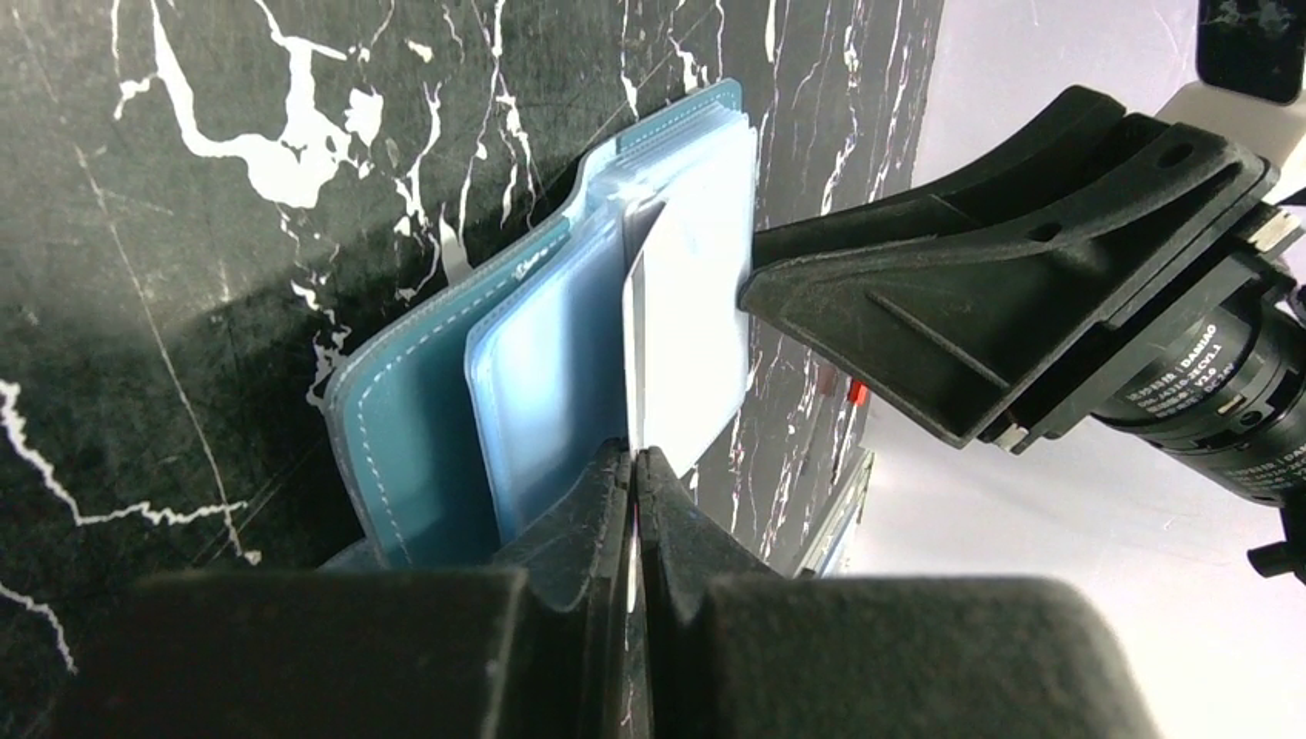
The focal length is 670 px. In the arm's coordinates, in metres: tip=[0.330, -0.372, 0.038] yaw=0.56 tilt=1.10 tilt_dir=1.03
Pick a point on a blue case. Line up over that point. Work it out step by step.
Blue case: at (401, 419)
Spot straight below the gripper: (538, 425)
Gap right in the image ≈ -0.052 m
Gap up in the image ≈ 0.034 m
Image right, in the arm's axes = (cos(yaw), sin(yaw)) = (cos(0.56), sin(0.56)) = (0.847, 0.531)
Image up, in the arm's axes = (-sin(yaw), cos(yaw)) = (-0.531, 0.847)
Move = gap right * image right + gap up * image up = -0.052 * (0.847, 0.531) + 0.034 * (-0.531, 0.847) = (-0.062, 0.001) m
New position = tip + move = (0.330, -0.372) + (-0.062, 0.001) = (0.268, -0.371) m
Length of the move = sqrt((-0.062)^2 + 0.001^2) = 0.062 m
Lined up before the move (within 0.02 m)? 0.062 >= 0.02, so no
